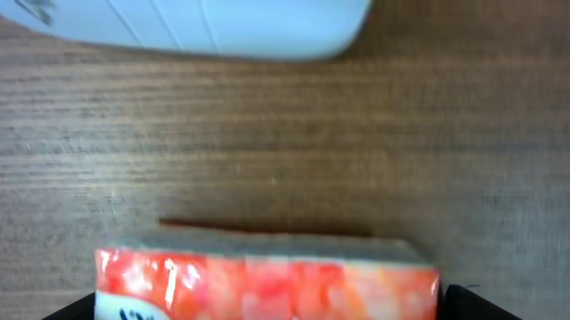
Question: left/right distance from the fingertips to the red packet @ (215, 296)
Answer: The TCP must translate sideways to align with the red packet @ (215, 296), by 0.015 m to the left.

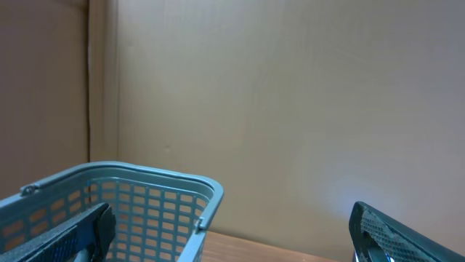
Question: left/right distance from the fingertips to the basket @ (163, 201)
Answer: The TCP must translate sideways to align with the basket @ (163, 201), by 0.145 m to the left.

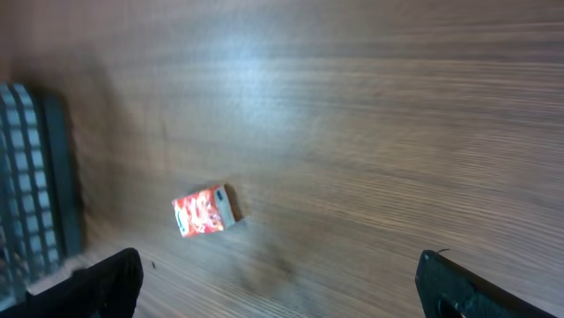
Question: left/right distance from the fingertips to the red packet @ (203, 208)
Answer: The TCP must translate sideways to align with the red packet @ (203, 208), by 0.091 m to the left.

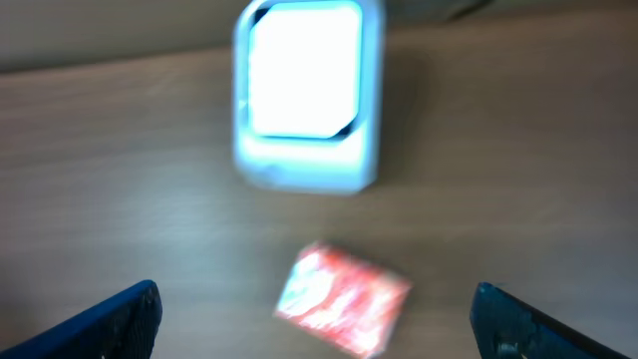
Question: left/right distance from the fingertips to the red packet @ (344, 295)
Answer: The TCP must translate sideways to align with the red packet @ (344, 295), by 0.019 m to the right.

